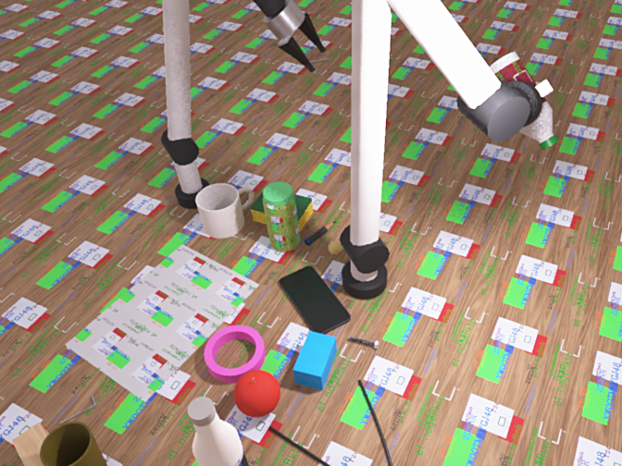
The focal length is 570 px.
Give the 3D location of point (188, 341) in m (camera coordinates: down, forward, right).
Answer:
(0.195, 1.027, -0.219)

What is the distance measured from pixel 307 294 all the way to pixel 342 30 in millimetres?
1132

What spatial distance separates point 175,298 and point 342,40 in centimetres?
110.1

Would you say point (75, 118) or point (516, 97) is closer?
point (516, 97)

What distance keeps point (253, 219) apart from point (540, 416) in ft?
2.263

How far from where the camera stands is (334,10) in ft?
6.520

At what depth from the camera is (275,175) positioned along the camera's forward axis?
1.350m

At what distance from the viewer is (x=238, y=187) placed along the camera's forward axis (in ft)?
4.357

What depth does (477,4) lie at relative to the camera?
1.955 m

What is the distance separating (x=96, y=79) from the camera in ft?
5.700

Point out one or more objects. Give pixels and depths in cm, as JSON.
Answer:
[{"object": "bottle", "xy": [214, 436], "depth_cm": 70.0}, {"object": "mug", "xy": [226, 217], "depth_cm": 117.4}, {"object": "block", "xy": [315, 361], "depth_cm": 92.8}, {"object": "phone", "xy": [314, 300], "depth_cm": 106.0}]

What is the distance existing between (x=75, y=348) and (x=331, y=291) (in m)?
0.472

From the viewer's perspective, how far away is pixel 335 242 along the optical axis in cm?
113.8

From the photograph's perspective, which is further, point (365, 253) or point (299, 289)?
point (299, 289)

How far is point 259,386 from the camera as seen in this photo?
0.876 m

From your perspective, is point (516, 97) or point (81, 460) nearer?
point (516, 97)

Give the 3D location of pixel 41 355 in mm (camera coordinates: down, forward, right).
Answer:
(218, 1031, -479)

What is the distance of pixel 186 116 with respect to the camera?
114.6 cm
